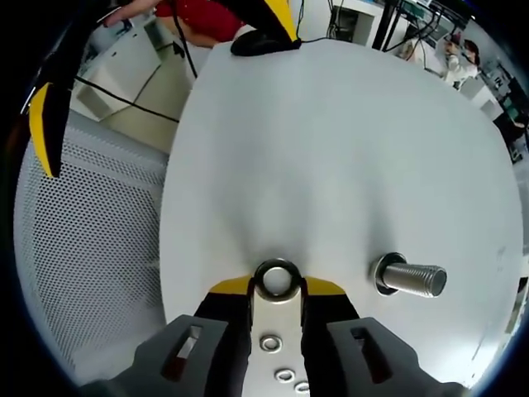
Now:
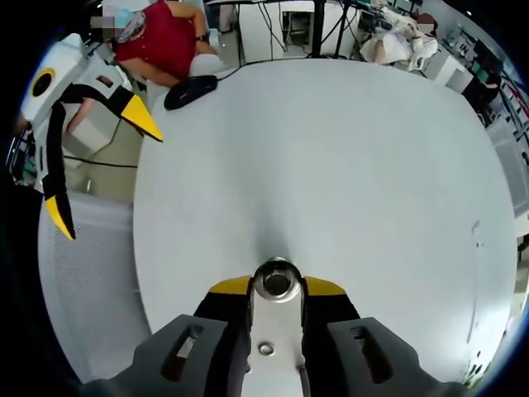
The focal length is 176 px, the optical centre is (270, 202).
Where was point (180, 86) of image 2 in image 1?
[252, 35]
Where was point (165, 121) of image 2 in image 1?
[227, 66]
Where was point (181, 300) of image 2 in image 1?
hidden
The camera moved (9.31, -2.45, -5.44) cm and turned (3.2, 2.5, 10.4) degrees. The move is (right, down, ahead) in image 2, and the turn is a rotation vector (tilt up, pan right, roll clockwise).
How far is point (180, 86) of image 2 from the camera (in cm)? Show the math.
In image 1: (252, 35)
Lens distortion: too large to triangulate
Estimated depth ≈ 24.3 cm
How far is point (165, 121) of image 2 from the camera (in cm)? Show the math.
In image 1: (227, 66)
Lens distortion: too large to triangulate
Estimated depth ≈ 25.9 cm
